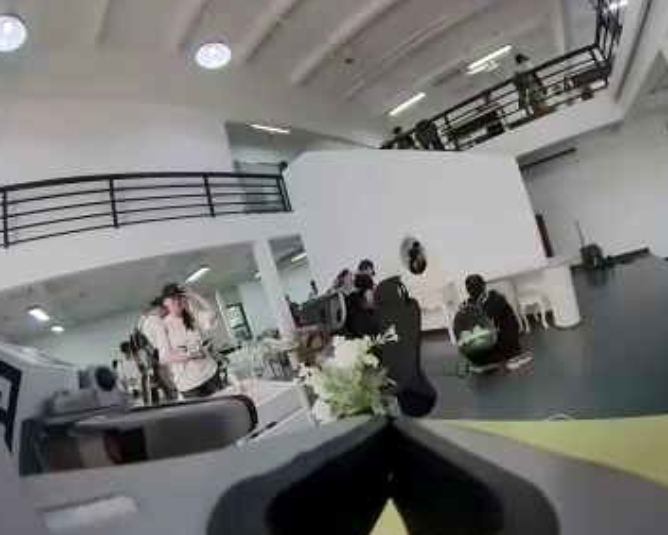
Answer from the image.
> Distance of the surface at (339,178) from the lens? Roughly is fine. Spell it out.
four hundred fifty-one centimetres
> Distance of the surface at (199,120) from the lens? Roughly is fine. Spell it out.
four hundred ninety-one centimetres
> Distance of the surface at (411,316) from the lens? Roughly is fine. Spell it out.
one hundred forty-eight centimetres
